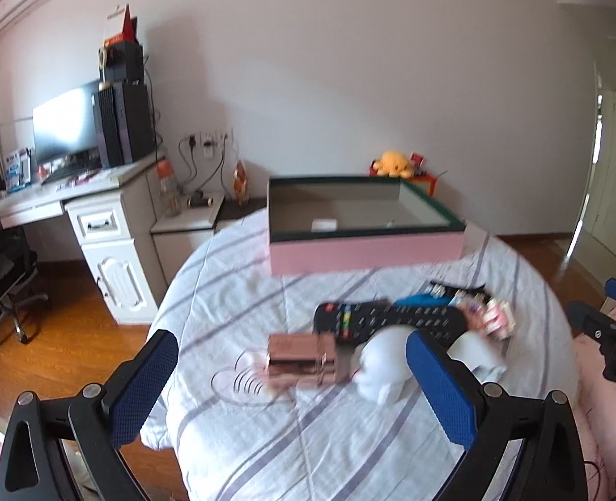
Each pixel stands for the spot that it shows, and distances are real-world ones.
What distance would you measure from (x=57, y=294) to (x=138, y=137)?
1251mm

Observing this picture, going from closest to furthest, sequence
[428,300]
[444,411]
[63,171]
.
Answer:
[444,411] < [428,300] < [63,171]

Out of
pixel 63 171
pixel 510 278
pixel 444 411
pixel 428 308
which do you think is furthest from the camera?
pixel 63 171

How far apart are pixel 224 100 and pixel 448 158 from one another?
135.5cm

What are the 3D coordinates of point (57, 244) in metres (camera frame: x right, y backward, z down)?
(-1.825, -1.399, -0.046)

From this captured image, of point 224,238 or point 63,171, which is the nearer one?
point 224,238

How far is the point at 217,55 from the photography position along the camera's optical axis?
1065 mm

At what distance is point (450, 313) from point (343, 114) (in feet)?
4.365

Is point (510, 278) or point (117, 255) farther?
point (117, 255)

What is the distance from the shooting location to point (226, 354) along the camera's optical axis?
9.22 inches

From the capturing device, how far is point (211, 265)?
0.356 metres

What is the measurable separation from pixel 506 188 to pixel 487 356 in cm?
212.0

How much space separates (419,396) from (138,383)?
212 mm

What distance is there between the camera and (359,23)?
1.067m

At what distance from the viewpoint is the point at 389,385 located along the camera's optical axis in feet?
0.598

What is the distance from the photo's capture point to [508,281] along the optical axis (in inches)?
12.81

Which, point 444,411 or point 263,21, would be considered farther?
point 263,21

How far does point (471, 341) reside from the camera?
0.646 ft

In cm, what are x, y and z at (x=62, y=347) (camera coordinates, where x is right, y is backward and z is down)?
(-126.1, -93.5, 50.7)

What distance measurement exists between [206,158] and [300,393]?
1.367 m

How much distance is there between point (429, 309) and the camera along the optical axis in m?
0.244

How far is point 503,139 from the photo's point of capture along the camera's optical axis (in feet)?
4.842

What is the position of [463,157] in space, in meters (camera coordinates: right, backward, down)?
(1.023, -1.520, -0.599)
